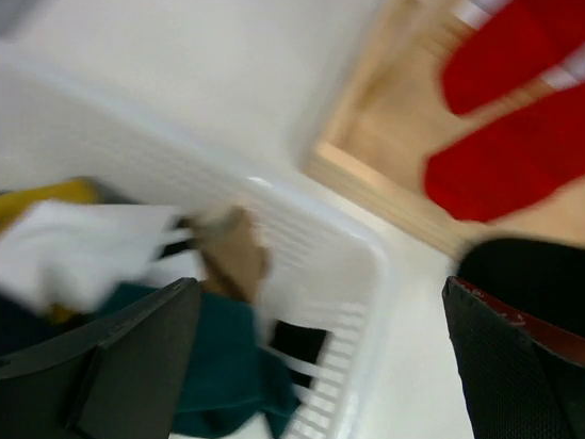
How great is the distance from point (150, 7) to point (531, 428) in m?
0.444

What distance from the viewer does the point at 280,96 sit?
0.423 m

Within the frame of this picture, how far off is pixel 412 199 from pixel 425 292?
103 millimetres

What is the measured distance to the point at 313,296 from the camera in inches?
14.08

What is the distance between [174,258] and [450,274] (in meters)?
0.286

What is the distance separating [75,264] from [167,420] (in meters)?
0.177

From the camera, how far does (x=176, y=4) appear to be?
41.3cm

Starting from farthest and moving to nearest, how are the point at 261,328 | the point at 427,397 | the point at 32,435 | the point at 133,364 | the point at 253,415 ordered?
1. the point at 427,397
2. the point at 261,328
3. the point at 253,415
4. the point at 133,364
5. the point at 32,435

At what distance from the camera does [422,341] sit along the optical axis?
1.331 ft

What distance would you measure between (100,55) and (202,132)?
0.360ft

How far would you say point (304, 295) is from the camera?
1.211 feet

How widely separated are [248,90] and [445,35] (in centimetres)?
23.7

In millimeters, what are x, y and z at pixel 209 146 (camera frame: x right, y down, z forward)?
(-55, -48, 283)

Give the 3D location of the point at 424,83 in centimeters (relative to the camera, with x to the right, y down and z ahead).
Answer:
(15.2, -15.6, 47.4)

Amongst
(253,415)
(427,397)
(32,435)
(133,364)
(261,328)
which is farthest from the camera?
(427,397)

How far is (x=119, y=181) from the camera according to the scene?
33.0 centimetres

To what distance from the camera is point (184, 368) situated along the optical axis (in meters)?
0.135

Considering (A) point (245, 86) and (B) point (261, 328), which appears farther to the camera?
(A) point (245, 86)

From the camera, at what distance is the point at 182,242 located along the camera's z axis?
0.305 metres

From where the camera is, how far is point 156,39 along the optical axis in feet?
1.310

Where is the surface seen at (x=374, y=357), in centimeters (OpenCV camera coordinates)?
(5.7, 9.6, 28.3)

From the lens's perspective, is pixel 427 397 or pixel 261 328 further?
pixel 427 397

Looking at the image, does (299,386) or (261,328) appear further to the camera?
(261,328)
